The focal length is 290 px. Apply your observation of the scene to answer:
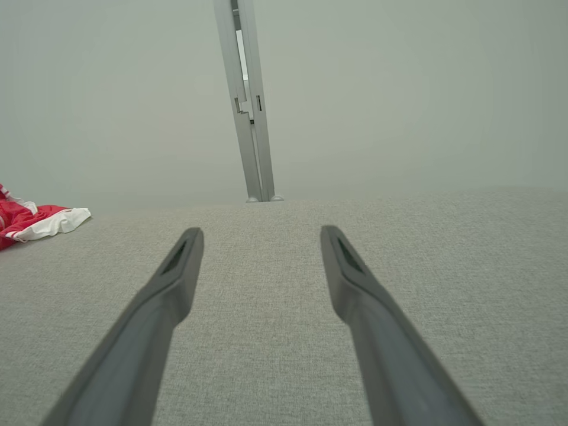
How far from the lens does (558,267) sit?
0.300 m

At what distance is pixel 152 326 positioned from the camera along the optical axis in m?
0.068

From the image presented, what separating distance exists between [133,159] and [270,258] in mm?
634

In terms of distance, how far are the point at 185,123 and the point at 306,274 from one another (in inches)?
22.69

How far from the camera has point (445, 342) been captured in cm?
23.6

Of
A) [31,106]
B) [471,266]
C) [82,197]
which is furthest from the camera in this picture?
[82,197]

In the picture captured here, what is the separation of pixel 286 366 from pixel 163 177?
2.309ft

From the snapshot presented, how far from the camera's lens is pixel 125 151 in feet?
2.518

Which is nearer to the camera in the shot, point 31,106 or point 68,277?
point 68,277

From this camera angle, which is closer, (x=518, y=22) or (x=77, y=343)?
(x=77, y=343)

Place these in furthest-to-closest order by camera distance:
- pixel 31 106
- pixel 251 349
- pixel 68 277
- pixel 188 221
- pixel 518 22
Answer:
pixel 31 106 > pixel 518 22 > pixel 188 221 > pixel 68 277 > pixel 251 349

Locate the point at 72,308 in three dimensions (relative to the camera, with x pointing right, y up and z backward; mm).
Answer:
(-224, -102, -287)

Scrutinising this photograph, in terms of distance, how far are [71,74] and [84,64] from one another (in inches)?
1.95

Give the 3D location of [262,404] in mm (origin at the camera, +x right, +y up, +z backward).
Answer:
(-15, -133, -202)

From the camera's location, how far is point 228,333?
251 millimetres

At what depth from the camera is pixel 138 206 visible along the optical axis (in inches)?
33.46

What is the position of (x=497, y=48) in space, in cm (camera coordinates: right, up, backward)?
(42.7, 33.0, -61.6)

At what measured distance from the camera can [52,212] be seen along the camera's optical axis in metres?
0.523

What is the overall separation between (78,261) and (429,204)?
48.7 cm

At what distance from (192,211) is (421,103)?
54.9 centimetres

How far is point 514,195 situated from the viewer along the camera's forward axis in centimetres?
44.7

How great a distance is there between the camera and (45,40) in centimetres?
64.0

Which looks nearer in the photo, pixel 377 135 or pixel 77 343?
pixel 77 343
